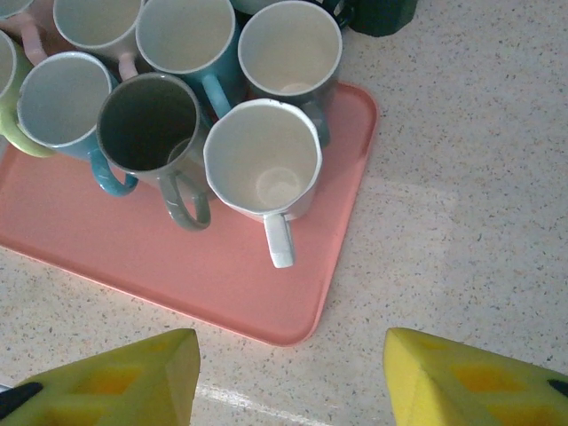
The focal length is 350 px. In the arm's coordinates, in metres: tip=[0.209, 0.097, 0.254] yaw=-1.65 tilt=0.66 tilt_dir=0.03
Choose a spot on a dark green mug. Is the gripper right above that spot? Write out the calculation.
Dark green mug: pixel (383, 16)
Where the gripper would land: (311, 303)
Error right in the picture ≈ 0.080 m
Error up in the picture ≈ 0.278 m
Picture right, in the arm's axes = (cos(yaw), sin(yaw)) = (cos(-1.65), sin(-1.65)) = (-0.079, -0.997)
Picture up, in the arm's axes = (-sin(yaw), cos(yaw)) = (0.997, -0.079)
Move = error right × picture right + error up × picture up = 0.080 × (-0.079, -0.997) + 0.278 × (0.997, -0.079) = (0.271, -0.102) m
Goal = tip + move = (0.209, 0.097) + (0.271, -0.102) = (0.480, -0.005) m
Distance to move = √(0.271² + (-0.102)²) = 0.290 m
Lined up (within 0.02 m)? 0.290 ≥ 0.02, so no
